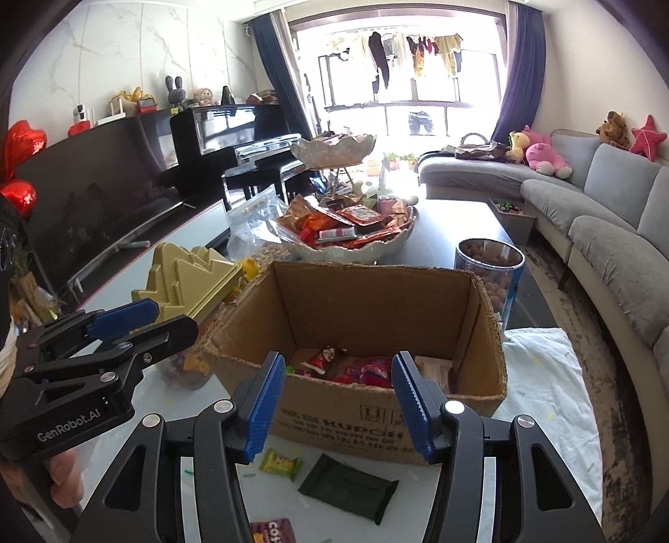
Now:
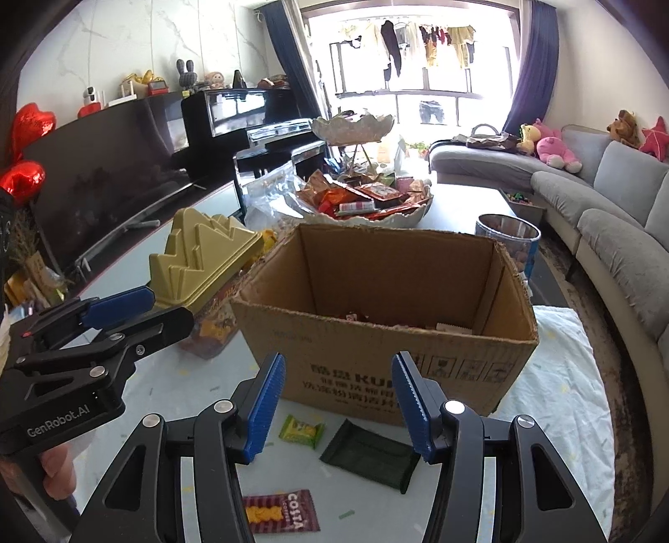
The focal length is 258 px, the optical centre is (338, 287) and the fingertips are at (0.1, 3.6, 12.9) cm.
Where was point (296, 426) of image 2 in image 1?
[275, 459]
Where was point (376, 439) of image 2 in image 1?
[352, 473]
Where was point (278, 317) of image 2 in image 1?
[245, 368]
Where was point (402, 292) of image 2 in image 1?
[379, 326]
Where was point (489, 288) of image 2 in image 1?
[467, 324]
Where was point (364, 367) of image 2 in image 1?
[331, 414]
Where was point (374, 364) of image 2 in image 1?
[339, 411]
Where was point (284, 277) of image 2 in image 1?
[258, 317]
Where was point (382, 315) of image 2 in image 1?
[360, 347]
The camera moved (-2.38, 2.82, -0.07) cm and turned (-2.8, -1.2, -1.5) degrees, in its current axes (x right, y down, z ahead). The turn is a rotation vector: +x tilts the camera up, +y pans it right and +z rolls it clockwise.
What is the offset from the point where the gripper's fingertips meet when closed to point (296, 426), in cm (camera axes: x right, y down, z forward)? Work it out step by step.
Match in image 1: (275, 459)
Lens distortion: too large to triangulate
Depth ~ 24.1 cm
Right of the camera ~ -4.4 cm
Down from the camera ~ 14.6 cm
From the fingertips = (right, down, depth) - fingertips = (-4.4, 14.6, 24.1) - (0.1, 3.6, 12.9) = (-4.5, 11.0, 11.2) cm
Would closing now pinch that exact spot? no
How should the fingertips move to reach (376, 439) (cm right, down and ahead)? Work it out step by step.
Match in image 1: (352, 473)
Lens distortion: too large to triangulate
Depth ~ 22.4 cm
Right of the camera ~ 3.9 cm
Down from the camera ~ 15.2 cm
From the fingertips = (right, down, depth) - fingertips = (3.9, 15.2, 22.4) - (0.1, 3.6, 12.9) = (3.8, 11.6, 9.5) cm
Would closing now pinch that exact spot? no
